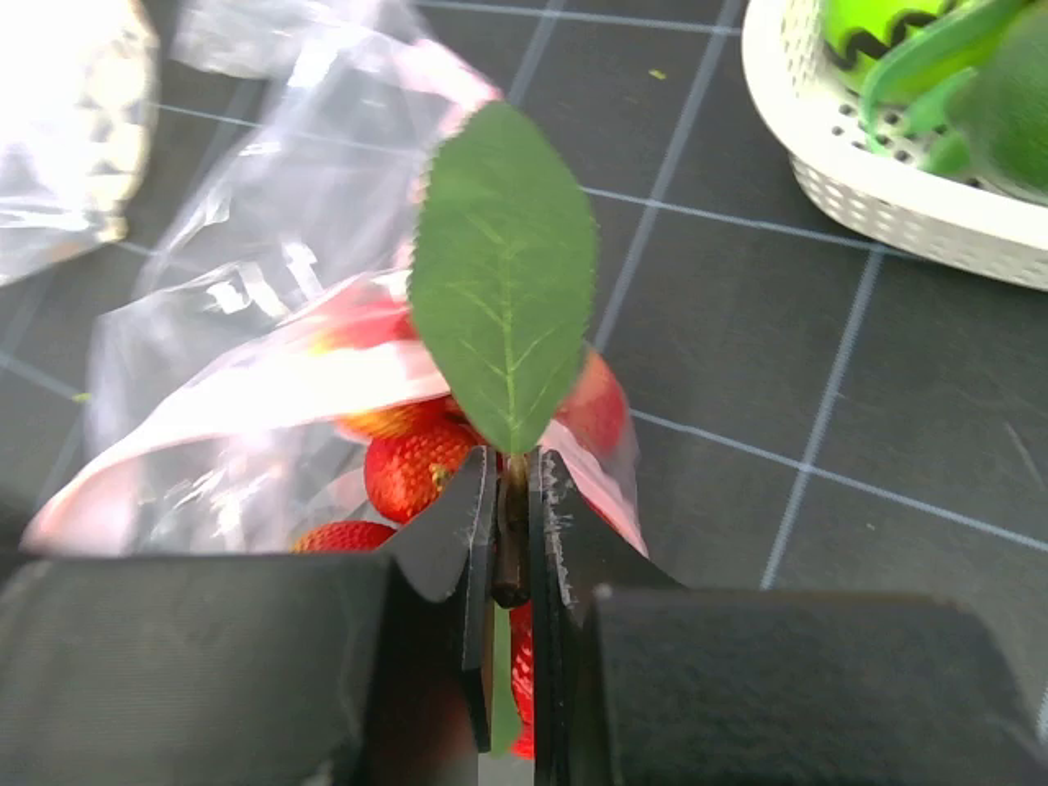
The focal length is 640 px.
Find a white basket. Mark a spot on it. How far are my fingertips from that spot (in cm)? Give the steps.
Where the fingertips would meet: at (514, 469), depth ≈ 14.9 cm
White basket: at (788, 49), depth ≈ 25.6 cm
Ahead = object depth − fingertip depth = 25.6 − 14.9 = 10.7 cm
Right of the fingertips ≈ 10.8 cm
Down from the fingertips ≈ -15.6 cm
Total distance = √(ahead² + right² + down²) = √(10.7² + 10.8² + (-15.6)²) = 21.8 cm
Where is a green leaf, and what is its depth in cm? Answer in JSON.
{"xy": [503, 271], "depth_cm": 13.3}
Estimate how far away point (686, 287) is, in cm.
31.6
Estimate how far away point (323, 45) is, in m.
0.420
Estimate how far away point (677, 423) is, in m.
0.301
